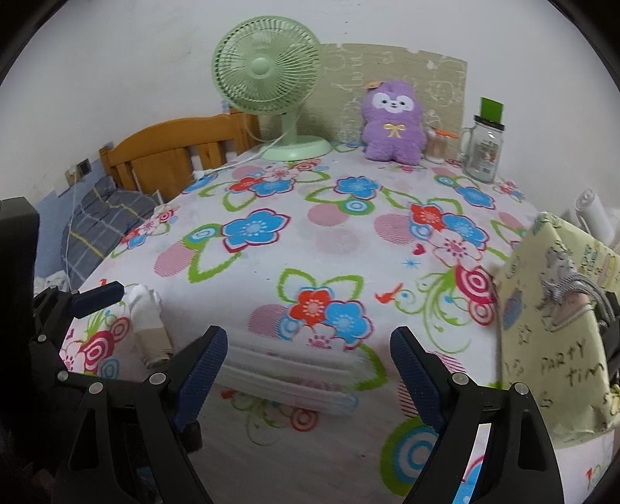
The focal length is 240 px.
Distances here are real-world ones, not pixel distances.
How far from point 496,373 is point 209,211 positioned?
1.293 feet

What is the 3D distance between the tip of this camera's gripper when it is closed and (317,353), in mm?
44

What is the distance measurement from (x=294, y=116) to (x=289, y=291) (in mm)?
444

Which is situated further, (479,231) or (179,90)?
(179,90)

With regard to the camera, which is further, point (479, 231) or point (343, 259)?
point (479, 231)

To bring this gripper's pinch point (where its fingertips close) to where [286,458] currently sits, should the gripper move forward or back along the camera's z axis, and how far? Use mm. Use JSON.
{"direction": "back", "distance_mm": 20}

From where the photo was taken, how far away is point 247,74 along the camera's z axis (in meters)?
0.318

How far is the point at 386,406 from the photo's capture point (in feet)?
0.425

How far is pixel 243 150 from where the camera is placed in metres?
0.631

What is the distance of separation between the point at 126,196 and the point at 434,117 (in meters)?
1.155

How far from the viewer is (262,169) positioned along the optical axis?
44.4 centimetres

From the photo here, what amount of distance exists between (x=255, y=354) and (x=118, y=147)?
118.9cm

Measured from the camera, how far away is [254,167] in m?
0.457

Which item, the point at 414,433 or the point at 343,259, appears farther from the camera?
the point at 343,259

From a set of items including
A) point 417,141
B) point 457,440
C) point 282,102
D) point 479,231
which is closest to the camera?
point 457,440

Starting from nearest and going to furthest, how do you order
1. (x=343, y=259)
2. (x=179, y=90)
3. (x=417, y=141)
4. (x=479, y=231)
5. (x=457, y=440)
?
(x=457, y=440) → (x=343, y=259) → (x=479, y=231) → (x=417, y=141) → (x=179, y=90)

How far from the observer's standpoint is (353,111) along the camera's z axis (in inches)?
20.36

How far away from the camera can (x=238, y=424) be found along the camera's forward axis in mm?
126

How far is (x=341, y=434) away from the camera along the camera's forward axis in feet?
0.392

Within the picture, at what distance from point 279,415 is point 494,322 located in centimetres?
19.3

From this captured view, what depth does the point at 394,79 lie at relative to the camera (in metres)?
0.423

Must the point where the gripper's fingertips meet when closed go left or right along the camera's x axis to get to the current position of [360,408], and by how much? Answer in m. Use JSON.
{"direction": "right", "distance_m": 0.033}

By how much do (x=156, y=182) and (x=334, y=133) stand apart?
2.482 feet

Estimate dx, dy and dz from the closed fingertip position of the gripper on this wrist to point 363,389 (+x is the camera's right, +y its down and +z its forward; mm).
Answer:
(36, 46, 12)

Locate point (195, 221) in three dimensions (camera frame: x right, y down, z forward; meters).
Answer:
(-0.162, -0.063, 0.313)

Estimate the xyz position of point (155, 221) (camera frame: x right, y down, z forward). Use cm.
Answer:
(-24.3, -7.0, 32.1)

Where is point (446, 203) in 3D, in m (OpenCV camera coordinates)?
(0.213, -0.096, 0.316)
